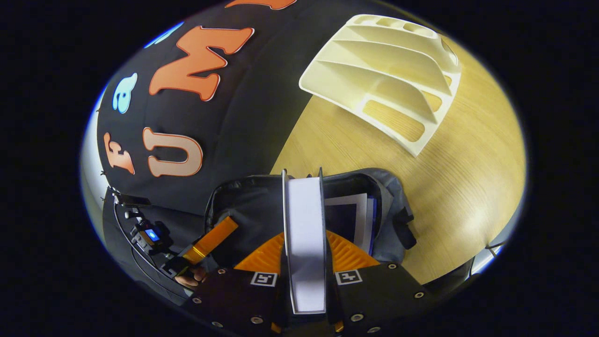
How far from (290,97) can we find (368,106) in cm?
35.3

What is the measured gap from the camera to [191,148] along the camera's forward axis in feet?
1.645

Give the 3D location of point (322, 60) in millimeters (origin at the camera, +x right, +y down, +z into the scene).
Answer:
(44, -266, 230)

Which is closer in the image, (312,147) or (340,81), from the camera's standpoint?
(340,81)

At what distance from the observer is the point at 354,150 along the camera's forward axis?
0.353 meters

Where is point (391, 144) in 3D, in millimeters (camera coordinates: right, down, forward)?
(185, -66, 266)

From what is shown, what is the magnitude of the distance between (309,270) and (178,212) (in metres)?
0.972

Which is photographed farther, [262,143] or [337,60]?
[262,143]

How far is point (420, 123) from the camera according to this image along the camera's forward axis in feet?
0.663

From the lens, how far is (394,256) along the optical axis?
19.8 cm

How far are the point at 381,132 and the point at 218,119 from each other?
0.545 metres

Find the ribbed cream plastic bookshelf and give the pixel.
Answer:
(389,69)

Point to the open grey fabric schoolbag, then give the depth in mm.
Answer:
(369, 206), 248 mm

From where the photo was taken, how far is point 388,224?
229 millimetres

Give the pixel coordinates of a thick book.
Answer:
[305,233]

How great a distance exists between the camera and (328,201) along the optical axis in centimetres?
34.7

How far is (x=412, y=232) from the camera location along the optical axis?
0.195m

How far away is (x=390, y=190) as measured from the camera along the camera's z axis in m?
0.244

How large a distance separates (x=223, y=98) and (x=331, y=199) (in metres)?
0.514

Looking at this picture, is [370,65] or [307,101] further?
[307,101]
